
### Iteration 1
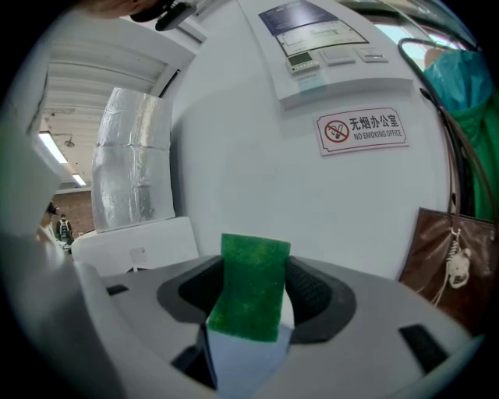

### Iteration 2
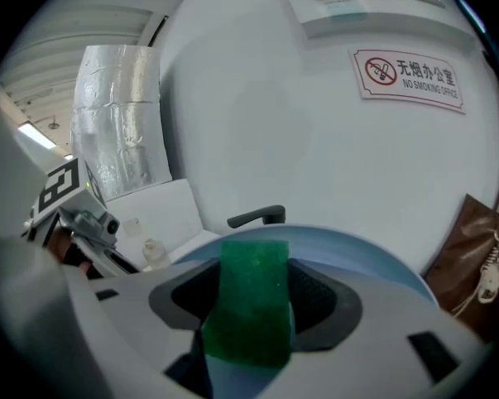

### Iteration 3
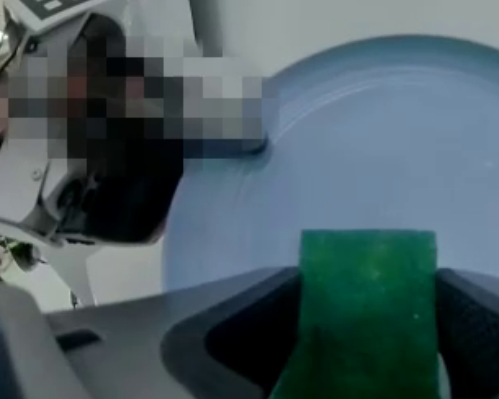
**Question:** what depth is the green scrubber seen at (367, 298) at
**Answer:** roughly 84 mm

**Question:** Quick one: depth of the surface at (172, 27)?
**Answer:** roughly 481 mm

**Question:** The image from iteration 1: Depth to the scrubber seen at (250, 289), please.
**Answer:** roughly 78 mm

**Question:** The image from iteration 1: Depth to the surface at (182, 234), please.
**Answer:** roughly 465 mm

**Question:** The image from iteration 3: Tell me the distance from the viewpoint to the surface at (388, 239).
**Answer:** roughly 85 mm

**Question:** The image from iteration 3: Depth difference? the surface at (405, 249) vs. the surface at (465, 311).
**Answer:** roughly 27 mm

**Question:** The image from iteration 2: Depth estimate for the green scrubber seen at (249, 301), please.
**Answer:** roughly 79 mm

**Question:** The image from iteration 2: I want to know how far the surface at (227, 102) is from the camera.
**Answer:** roughly 302 mm

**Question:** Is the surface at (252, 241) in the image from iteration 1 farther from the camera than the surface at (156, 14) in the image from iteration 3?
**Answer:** no

